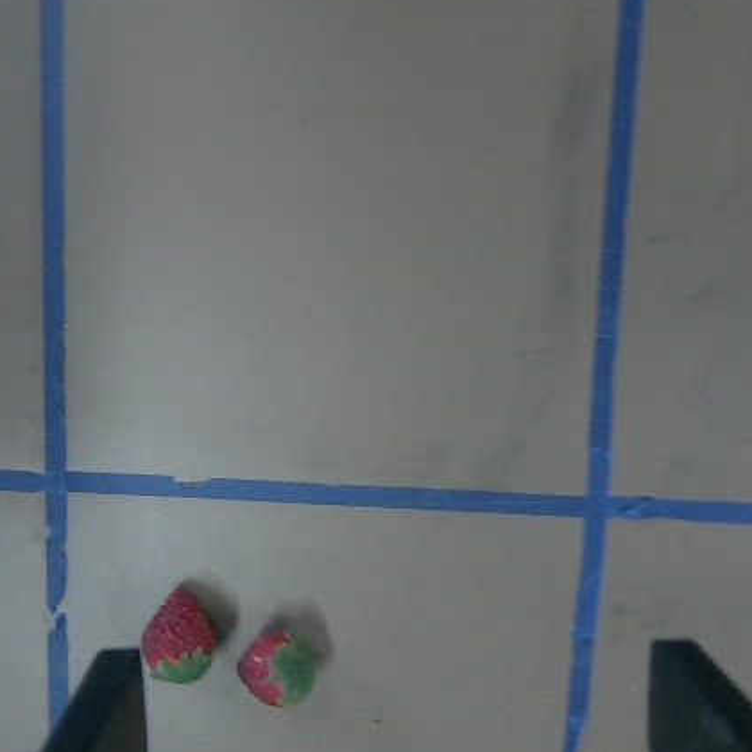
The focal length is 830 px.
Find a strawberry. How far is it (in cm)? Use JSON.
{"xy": [179, 634], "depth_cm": 36.1}
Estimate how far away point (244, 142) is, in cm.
35.4
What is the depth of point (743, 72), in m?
0.341
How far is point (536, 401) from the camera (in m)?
0.366
